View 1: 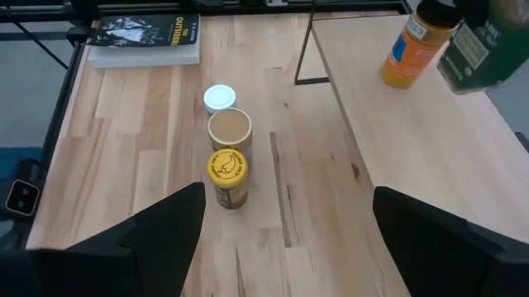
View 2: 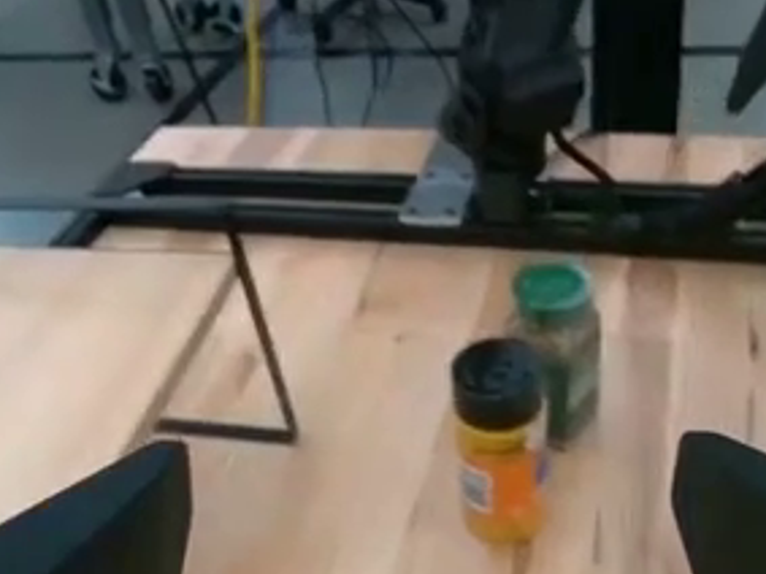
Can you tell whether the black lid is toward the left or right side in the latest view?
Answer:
Right
